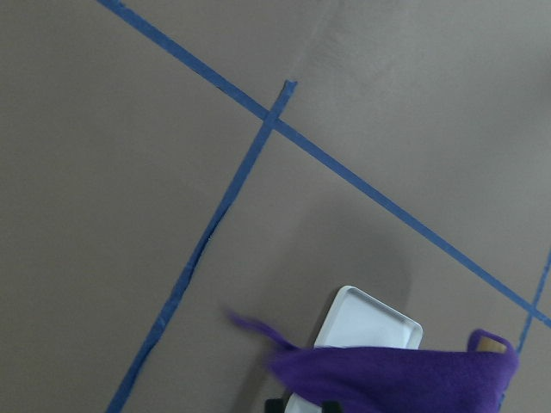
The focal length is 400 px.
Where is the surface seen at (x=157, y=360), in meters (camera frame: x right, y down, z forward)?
(-0.088, 0.112, 0.297)

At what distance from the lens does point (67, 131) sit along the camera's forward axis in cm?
26.9

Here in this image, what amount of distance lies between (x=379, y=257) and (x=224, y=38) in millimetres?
239

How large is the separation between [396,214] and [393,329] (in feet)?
0.37

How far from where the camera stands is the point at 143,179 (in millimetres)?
291

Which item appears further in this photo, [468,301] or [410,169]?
[468,301]

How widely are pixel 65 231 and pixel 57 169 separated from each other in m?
0.04

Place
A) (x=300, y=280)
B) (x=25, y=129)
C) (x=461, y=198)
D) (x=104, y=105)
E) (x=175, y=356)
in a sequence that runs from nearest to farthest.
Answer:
1. (x=25, y=129)
2. (x=104, y=105)
3. (x=175, y=356)
4. (x=300, y=280)
5. (x=461, y=198)

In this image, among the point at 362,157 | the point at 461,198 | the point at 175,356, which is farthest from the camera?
the point at 461,198

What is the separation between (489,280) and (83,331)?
41.3cm

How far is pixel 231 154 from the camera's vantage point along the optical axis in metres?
0.32

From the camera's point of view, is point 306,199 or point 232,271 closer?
point 232,271

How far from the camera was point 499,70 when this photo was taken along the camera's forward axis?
453mm

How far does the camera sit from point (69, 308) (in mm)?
272

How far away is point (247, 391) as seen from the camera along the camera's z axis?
0.33 metres

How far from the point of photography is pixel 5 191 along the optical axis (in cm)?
25.5

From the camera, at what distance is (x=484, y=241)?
44.7 centimetres

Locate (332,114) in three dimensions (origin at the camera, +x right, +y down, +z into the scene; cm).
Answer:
(5.1, -8.4, 35.9)

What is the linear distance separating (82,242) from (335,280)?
0.21m

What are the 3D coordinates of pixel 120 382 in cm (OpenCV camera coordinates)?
(-11.1, 12.5, 28.7)

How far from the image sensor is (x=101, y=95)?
0.910ft

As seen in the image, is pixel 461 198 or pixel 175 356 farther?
pixel 461 198

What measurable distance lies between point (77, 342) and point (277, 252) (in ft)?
0.53
